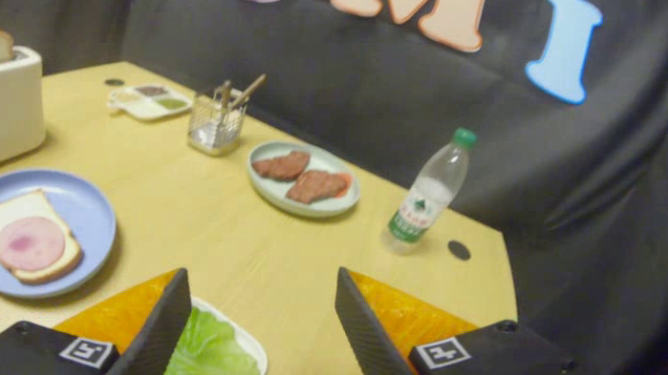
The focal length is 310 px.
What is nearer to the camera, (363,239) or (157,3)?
(363,239)

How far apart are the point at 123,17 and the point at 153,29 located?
147mm

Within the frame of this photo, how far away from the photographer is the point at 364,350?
105 mm

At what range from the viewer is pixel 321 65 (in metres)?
0.701

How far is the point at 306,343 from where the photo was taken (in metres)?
0.295

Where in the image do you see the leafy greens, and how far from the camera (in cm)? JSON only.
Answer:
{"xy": [209, 371], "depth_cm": 21.3}

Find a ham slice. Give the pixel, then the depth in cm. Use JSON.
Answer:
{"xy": [31, 243], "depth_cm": 19.8}

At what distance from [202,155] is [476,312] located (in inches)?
21.53

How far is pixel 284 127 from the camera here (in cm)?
81.4

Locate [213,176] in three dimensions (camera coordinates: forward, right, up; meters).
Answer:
(0.477, -0.192, 0.019)

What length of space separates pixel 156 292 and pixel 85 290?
219 millimetres

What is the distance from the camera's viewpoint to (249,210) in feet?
1.454

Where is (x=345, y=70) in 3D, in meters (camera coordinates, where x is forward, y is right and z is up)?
(0.691, 0.035, 0.314)

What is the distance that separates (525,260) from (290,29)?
0.973 meters

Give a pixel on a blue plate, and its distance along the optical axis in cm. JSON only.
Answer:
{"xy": [87, 209], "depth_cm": 28.8}

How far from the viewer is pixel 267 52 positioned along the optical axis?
72.3 centimetres

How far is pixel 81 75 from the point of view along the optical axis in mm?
572

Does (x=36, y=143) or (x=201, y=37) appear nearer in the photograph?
(x=36, y=143)

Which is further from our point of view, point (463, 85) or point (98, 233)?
point (463, 85)

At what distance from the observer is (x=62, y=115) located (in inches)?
16.52
